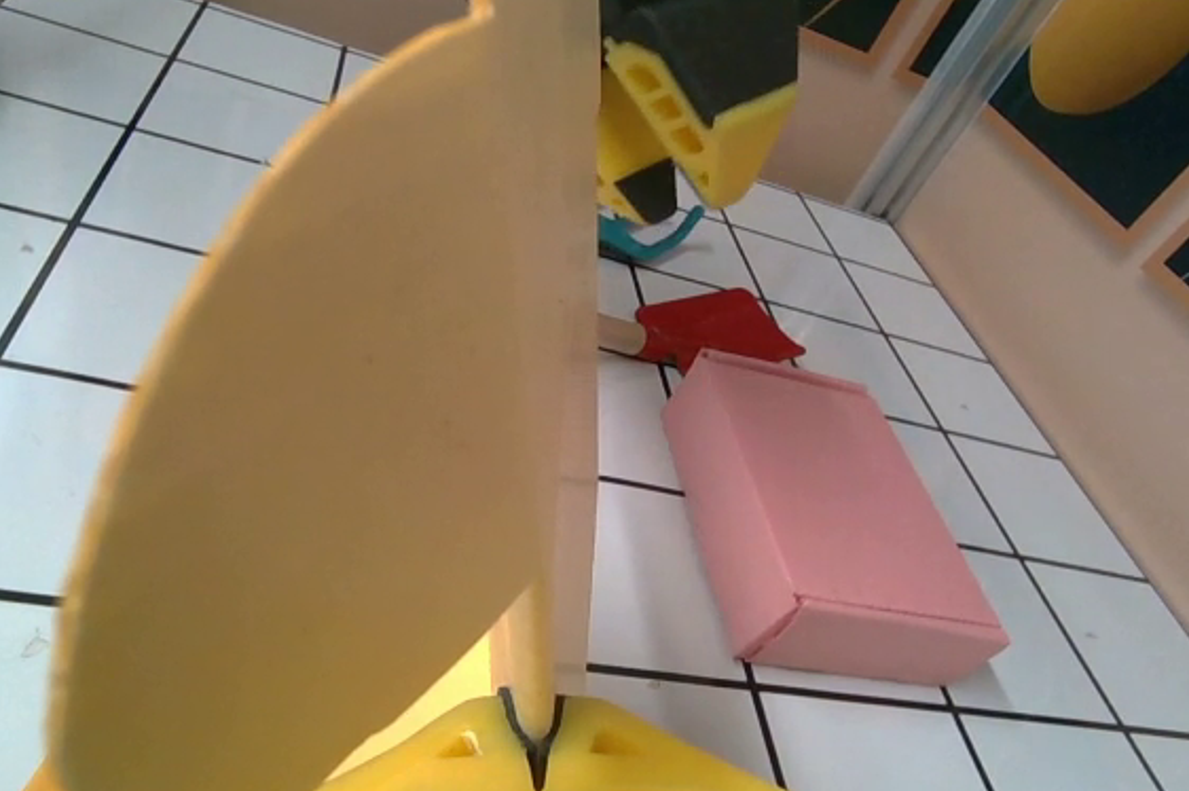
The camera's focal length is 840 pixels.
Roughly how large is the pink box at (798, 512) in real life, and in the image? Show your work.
Actual span ≈ 16.8 cm
Opposite edges: (708, 351), (890, 678)
Span in pixels = √((890 − 708)² + (678 − 351)²) = 374 px
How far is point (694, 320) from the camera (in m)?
0.49
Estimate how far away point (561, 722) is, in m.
0.09
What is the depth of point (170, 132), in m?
0.46
